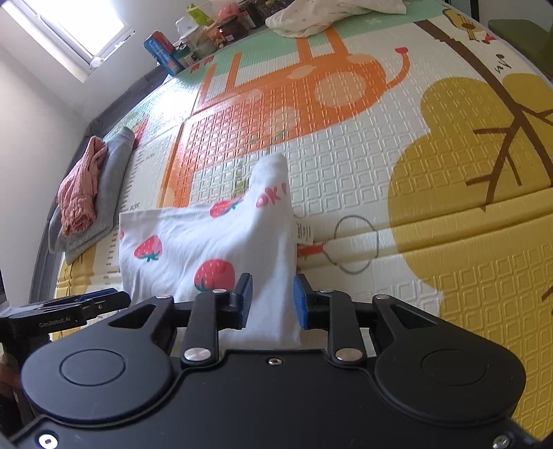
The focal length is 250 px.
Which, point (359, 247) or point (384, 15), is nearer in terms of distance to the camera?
point (359, 247)

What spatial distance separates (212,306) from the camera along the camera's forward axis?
7.9 centimetres

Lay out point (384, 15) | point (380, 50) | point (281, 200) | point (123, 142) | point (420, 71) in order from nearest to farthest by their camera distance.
point (281, 200)
point (420, 71)
point (380, 50)
point (384, 15)
point (123, 142)

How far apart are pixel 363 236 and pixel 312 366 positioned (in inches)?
6.70

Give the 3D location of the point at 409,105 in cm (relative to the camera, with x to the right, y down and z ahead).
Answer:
(15.0, -12.3, 24.1)

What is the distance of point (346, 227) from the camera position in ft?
0.717

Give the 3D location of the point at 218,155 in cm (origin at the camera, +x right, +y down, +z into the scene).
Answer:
(-7.7, -8.1, 34.0)

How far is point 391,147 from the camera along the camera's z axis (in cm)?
23.0

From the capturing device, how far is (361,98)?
10.81 inches

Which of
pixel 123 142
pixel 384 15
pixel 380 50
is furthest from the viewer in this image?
pixel 123 142

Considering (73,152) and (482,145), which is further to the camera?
(73,152)

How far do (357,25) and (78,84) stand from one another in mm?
1902

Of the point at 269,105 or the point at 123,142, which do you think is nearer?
the point at 269,105

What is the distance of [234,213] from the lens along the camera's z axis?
238 millimetres

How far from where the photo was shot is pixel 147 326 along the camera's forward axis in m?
0.063

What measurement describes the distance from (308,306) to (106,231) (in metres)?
0.441

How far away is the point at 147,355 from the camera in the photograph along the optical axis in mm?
50

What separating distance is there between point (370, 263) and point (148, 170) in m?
0.396

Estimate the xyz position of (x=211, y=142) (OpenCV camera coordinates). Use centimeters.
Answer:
(-9.3, -10.6, 36.2)

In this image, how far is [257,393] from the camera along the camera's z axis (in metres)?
0.043

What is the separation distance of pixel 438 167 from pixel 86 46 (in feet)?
6.947

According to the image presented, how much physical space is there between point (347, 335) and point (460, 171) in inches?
8.15

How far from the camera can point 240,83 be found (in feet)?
1.428
